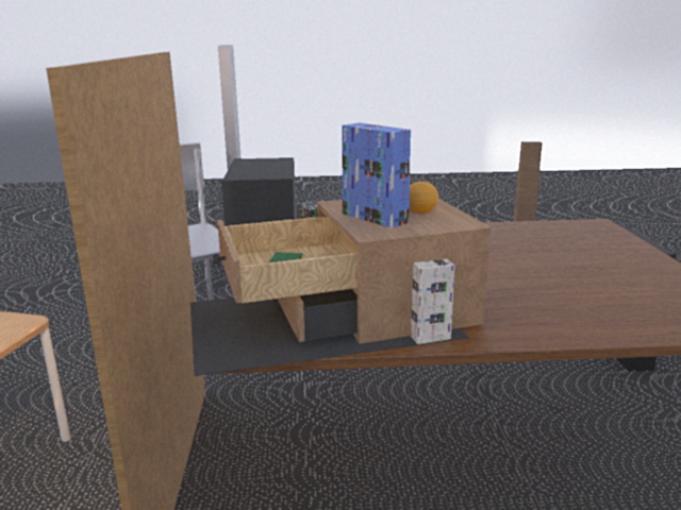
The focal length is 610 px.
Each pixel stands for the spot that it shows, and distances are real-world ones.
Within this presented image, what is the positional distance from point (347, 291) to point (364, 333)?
0.807 feet

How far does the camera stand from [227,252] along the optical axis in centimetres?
131.6

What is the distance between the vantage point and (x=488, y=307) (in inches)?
59.41

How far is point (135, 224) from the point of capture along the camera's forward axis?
148.3 centimetres

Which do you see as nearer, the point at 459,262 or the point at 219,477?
the point at 459,262

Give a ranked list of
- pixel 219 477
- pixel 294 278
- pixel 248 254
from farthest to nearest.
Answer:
pixel 219 477 > pixel 248 254 > pixel 294 278

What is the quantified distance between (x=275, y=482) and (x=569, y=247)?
46.69 inches

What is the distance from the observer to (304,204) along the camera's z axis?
1.615 m

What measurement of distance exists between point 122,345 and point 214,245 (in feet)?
4.159

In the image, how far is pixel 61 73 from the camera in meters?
1.057

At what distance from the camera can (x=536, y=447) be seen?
6.654ft

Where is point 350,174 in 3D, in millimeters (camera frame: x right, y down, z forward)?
(23, -185, 1400)

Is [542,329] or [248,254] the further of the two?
[248,254]

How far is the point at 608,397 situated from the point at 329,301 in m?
1.375

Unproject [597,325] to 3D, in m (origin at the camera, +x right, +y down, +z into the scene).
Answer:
(0.598, 0.165, 1.410)

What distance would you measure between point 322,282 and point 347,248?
25.3 centimetres

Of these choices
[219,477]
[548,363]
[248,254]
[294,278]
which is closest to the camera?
[294,278]

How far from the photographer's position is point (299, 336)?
131.1cm

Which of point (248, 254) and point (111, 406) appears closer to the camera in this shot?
point (111, 406)

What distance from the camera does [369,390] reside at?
2364 mm

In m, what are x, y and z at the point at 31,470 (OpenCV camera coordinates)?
(-0.996, 0.694, 1.953)

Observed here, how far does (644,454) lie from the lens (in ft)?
6.533

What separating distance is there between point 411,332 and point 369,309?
0.389ft
